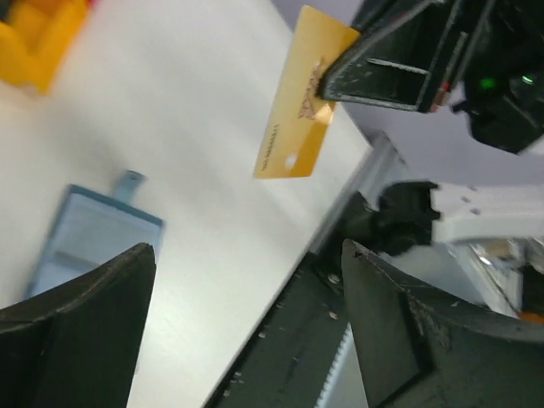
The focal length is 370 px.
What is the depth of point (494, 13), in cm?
26.0
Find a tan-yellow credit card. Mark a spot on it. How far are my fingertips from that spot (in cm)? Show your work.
Where the fingertips would meet: at (246, 251), depth ≈ 14.9 cm
Tan-yellow credit card: at (301, 117), depth ≈ 19.5 cm
Forward = object depth - fingertip depth = 19.5 - 14.9 = 4.6 cm
Right of the fingertips ≈ 2.9 cm
Down from the fingertips ≈ -6.4 cm
Total distance = sqrt(forward^2 + right^2 + down^2) = sqrt(4.6^2 + 2.9^2 + (-6.4)^2) = 8.4 cm
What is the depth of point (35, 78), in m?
0.330
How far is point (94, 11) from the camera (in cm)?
43.4
